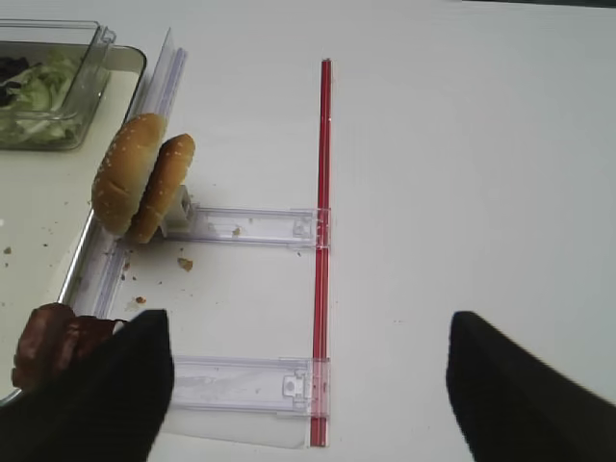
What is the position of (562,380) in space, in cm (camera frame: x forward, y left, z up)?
(8.5, -4.5, -2.9)

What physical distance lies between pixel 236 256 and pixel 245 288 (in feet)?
0.10

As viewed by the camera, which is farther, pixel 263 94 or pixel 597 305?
pixel 263 94

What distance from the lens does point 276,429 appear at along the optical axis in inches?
12.19

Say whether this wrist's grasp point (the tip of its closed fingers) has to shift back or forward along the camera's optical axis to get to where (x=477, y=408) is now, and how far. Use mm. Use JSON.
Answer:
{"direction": "back", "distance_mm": 18}

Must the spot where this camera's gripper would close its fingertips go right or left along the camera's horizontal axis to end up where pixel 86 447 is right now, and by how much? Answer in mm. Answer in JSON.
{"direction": "left", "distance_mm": 37}

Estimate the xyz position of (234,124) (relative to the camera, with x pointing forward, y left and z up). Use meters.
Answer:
(0.468, 0.076, 0.092)

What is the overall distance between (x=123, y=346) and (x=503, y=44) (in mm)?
581

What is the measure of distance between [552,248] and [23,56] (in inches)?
21.29

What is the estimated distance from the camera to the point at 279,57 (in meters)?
0.53

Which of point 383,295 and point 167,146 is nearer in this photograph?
point 167,146

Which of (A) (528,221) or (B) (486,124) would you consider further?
(B) (486,124)

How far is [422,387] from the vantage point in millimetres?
329

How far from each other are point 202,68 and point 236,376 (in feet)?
1.10

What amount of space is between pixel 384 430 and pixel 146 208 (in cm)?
21.9

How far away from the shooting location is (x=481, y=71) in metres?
0.53

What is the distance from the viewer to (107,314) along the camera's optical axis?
35.1cm

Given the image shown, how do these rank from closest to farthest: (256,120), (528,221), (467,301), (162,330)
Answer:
1. (162,330)
2. (467,301)
3. (528,221)
4. (256,120)

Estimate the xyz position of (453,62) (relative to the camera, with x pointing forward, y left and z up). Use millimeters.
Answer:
(537, -163, 175)

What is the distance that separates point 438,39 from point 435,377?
39.9 centimetres

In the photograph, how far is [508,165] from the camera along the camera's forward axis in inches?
17.74

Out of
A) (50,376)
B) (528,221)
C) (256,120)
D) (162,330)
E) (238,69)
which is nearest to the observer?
(162,330)

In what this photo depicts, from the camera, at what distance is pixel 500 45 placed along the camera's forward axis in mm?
558

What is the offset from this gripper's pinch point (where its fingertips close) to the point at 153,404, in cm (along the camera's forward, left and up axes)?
(-1.2, 3.5, -1.0)

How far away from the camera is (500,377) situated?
91 millimetres

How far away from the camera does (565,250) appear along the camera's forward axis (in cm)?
39.8

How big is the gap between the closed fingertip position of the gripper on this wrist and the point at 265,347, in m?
0.23
